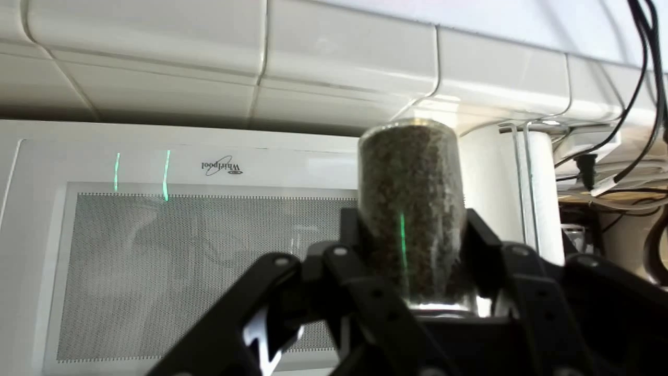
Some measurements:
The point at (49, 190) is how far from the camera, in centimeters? Looks like 34.8 cm.
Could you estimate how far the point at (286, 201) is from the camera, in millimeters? 397 mm, roughly.
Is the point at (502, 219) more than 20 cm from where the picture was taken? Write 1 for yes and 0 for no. 1
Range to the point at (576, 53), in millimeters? Its depth is about 401 mm.
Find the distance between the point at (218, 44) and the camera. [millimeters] About 287 mm from the camera.
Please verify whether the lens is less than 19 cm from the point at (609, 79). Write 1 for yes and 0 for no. 0
